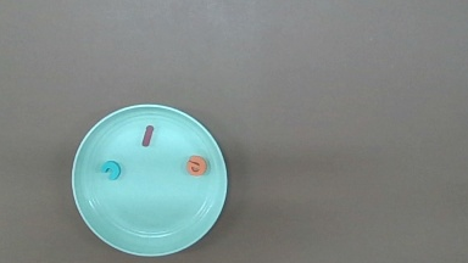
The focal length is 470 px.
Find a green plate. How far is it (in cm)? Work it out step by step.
Position in the image: (161, 203)
Edge pixels: (72, 180), (226, 180)
Size in the image = 226 - 72 = 154 px
Real size ≈ 19.5 cm
Depth = focal length × real size / size in the image = 470 × 19.5 / 154 = 59.5 cm
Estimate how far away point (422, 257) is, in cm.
63.0
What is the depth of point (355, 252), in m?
0.630
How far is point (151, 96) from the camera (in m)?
0.612
